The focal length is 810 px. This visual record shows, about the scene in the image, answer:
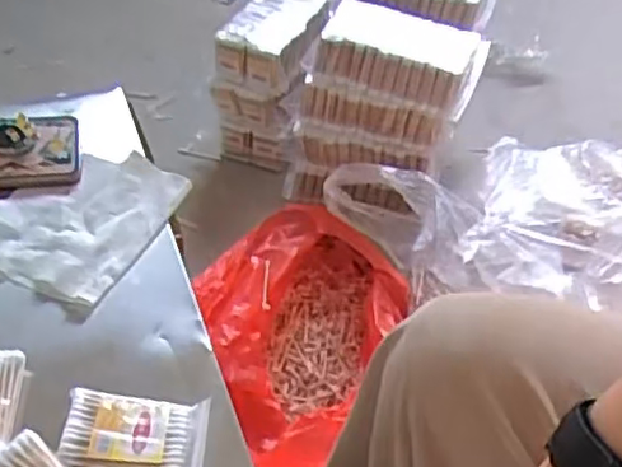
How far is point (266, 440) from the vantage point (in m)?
0.960

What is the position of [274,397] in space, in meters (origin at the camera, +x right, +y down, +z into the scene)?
(-0.045, 0.200, 0.986)

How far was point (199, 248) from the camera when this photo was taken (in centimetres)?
126.1

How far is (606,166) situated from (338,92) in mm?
392

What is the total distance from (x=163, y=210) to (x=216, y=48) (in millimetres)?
621

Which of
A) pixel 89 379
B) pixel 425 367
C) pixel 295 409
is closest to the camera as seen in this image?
pixel 425 367

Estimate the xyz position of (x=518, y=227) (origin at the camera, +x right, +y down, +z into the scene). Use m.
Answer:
(0.260, -0.008, 1.030)

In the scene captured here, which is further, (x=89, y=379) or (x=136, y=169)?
(x=89, y=379)

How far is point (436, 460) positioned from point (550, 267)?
0.609 m

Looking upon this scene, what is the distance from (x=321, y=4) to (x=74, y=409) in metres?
0.913

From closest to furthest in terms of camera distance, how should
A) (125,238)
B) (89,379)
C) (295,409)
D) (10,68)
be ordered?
(125,238)
(295,409)
(10,68)
(89,379)

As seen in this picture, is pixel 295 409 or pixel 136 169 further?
pixel 295 409

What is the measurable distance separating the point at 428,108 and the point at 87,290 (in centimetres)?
64.5

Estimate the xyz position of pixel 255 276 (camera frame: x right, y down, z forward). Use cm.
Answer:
(-7.0, 5.4, 100.5)

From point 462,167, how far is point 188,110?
0.449m

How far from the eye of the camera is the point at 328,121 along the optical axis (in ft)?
3.798

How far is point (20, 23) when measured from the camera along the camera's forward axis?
1.552 m

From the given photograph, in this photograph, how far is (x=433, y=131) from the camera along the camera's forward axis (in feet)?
3.651

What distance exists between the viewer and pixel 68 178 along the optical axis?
63.1 centimetres

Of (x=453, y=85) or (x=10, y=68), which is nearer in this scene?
(x=453, y=85)

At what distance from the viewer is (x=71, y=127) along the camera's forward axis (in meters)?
0.657

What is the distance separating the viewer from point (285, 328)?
105.7 centimetres

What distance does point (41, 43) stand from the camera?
144.4 centimetres
